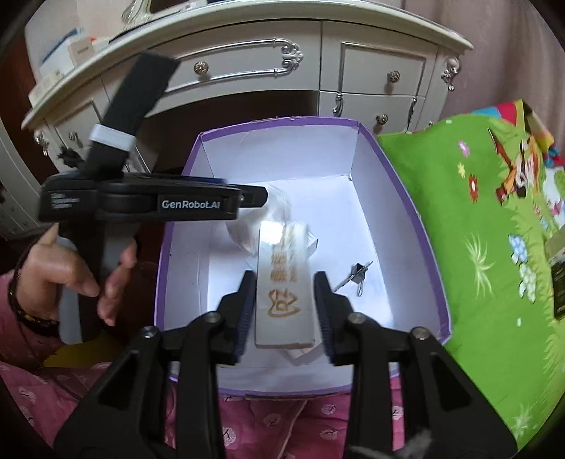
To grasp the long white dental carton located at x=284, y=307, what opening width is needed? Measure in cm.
Just about 3.0 centimetres.

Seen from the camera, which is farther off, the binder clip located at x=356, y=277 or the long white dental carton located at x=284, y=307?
Looks like the binder clip.

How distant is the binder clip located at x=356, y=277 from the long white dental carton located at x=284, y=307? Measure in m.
~0.196 metres

